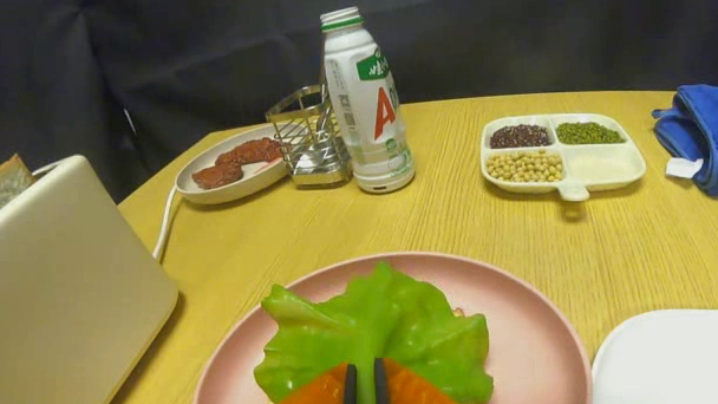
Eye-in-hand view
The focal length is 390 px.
Input: Please tell me the depth of the leafy greens at (376, 327) as seen from the camera.
Output: around 0.154 m
Input: What is the depth value of the pink plate at (535, 327)?
Output: around 0.181 m
Input: Has the bottle at (367, 102) got more than 0.2 m of space between it and the camera? Write 1 for yes and 0 for no.
Output: 1
Input: What's the z-distance of point (372, 30) from the camera?
Output: around 0.651 m
Input: For my depth test, please say which of point (428, 71) and point (150, 264) is the farther object.
Output: point (428, 71)
Input: Say how far the leafy greens at (376, 327) is from the bottle at (367, 102).
Output: around 0.250 m
Input: Could you estimate how far point (608, 45) is from the camera?
Output: around 0.521 m
